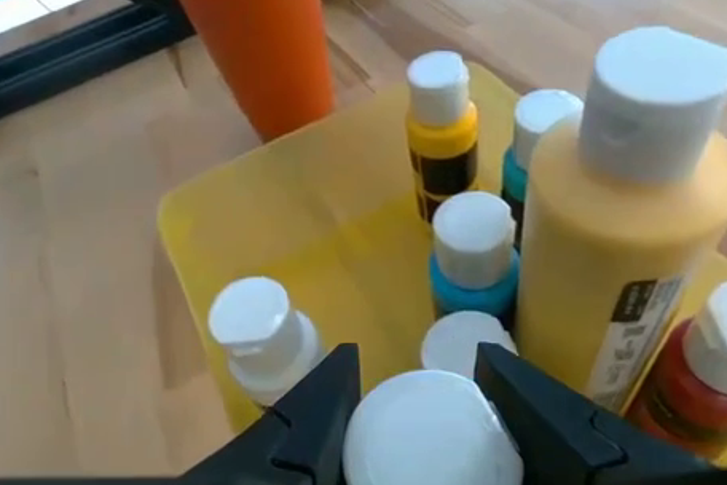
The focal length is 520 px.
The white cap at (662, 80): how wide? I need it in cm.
2.6 cm

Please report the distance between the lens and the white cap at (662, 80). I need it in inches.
4.0 in

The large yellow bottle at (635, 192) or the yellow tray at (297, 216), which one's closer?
The large yellow bottle

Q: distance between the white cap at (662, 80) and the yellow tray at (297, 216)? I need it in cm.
22.4 cm

